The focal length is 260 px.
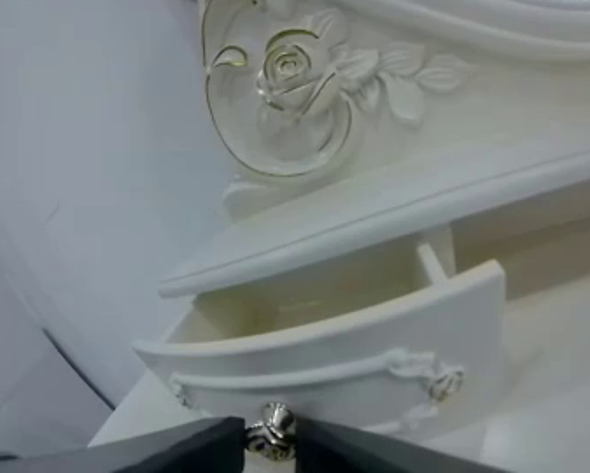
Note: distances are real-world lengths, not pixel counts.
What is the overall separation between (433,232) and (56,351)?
0.97 metres

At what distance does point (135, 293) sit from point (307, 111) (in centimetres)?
39.4

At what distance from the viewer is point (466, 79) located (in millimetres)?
181

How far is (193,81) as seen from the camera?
0.26 metres

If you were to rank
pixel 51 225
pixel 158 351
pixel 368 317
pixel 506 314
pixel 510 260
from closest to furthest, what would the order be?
pixel 368 317 < pixel 158 351 < pixel 506 314 < pixel 510 260 < pixel 51 225

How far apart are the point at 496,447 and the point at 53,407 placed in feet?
3.34

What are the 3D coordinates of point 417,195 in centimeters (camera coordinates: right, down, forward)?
(5.1, -1.8, 10.8)

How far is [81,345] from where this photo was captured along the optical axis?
53.6 centimetres

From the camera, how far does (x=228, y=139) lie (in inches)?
9.27

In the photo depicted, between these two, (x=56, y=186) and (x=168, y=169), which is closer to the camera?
(x=168, y=169)

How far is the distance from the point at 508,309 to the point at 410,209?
0.354 feet

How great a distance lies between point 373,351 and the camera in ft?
0.30

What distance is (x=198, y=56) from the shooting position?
0.829 feet

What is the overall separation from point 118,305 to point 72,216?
0.608 ft

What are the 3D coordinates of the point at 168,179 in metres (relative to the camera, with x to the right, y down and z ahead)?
(-0.155, -0.076, 0.311)

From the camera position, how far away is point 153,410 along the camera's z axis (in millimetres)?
182

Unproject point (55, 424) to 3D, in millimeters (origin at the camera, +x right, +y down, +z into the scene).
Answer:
(-743, 547, 486)

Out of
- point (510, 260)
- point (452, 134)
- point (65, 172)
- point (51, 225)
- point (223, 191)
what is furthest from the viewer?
point (51, 225)

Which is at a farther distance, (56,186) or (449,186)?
(56,186)

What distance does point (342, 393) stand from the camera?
9.4cm

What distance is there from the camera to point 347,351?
0.09m

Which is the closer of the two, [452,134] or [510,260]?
[510,260]

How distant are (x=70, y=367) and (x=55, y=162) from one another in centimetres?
66.6
